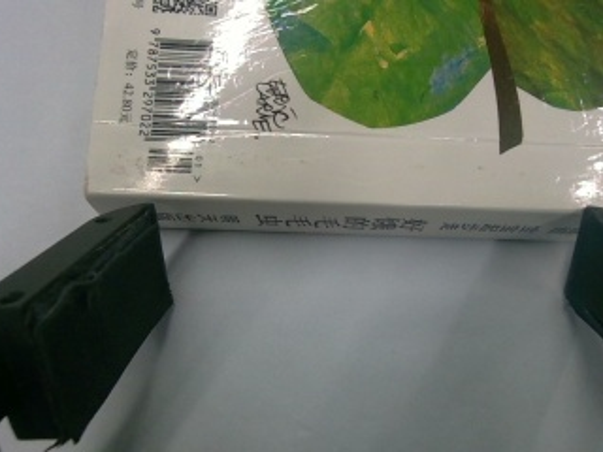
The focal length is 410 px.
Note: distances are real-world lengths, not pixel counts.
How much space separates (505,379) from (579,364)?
0.019 meters

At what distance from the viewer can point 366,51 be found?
3.34 inches

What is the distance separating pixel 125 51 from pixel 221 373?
0.079 metres

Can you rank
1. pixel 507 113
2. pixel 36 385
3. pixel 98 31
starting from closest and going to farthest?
pixel 36 385 < pixel 507 113 < pixel 98 31

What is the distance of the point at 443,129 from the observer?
80mm

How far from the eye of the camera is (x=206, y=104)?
9.6 centimetres

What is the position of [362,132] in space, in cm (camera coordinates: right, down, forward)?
(1.2, -1.8, 8.0)

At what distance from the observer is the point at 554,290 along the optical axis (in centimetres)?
9.7

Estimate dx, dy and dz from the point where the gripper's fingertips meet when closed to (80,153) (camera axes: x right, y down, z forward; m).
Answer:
(-0.079, -0.021, 0.005)

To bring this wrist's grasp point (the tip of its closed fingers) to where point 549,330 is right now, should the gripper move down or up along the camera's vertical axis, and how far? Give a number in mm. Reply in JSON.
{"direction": "down", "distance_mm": 24}

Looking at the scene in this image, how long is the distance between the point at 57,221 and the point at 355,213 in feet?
0.247

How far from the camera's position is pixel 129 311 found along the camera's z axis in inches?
2.98

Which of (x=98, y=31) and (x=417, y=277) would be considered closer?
(x=417, y=277)

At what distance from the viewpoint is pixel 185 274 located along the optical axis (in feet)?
0.338

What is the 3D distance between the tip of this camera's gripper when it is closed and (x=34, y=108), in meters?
0.102

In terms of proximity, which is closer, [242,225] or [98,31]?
[242,225]

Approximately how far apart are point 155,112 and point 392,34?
5.6cm

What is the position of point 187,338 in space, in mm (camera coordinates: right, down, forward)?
(-26, 26, 98)

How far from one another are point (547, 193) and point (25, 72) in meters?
0.143

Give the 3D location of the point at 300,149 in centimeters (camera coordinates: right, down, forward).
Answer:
(0.0, -1.5, 8.0)

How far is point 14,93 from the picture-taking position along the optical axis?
124mm

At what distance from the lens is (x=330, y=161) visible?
0.260 feet

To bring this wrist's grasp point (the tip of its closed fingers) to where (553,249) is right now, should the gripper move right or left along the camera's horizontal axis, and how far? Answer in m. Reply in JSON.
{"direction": "right", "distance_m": 0.039}

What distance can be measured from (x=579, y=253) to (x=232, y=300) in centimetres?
7.6

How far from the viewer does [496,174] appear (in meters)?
0.077

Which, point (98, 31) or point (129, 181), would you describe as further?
point (98, 31)

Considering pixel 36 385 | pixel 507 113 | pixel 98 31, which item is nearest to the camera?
pixel 36 385
